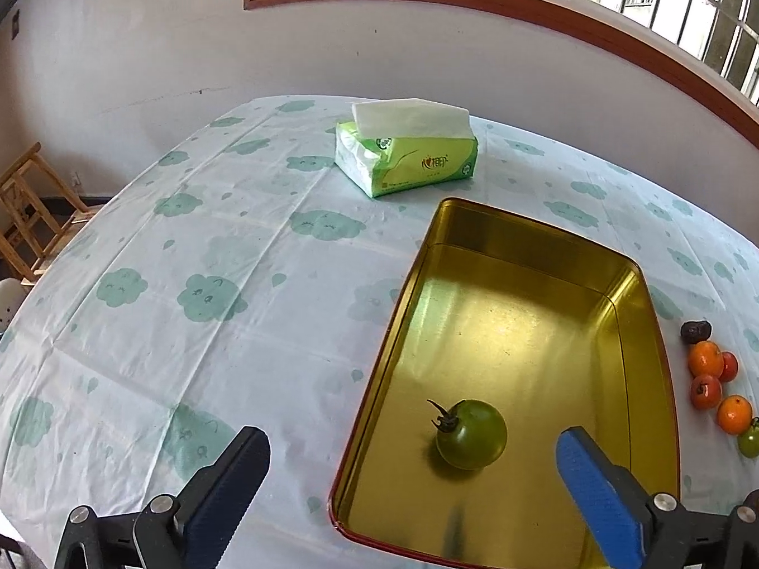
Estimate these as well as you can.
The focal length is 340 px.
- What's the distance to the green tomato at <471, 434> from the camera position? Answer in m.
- About 0.162 m
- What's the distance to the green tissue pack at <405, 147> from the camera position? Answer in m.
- About 0.299 m
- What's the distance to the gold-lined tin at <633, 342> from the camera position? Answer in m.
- About 0.226 m
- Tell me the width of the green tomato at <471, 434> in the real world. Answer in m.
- About 0.037 m
